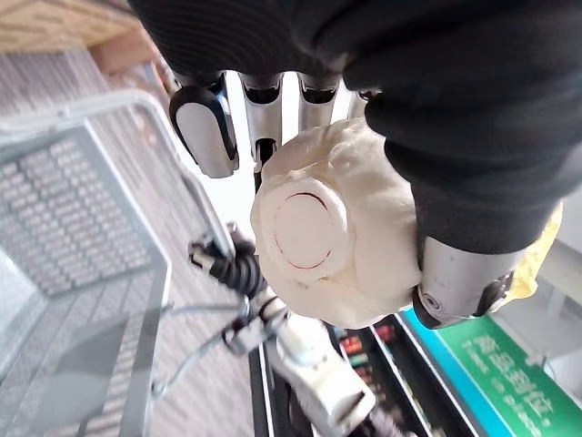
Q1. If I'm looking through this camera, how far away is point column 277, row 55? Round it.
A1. 0.07m

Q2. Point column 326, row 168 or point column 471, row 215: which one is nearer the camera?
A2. point column 471, row 215

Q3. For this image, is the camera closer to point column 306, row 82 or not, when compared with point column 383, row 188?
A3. no

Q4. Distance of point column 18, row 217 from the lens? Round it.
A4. 0.34m

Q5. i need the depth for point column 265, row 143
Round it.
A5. 0.15m

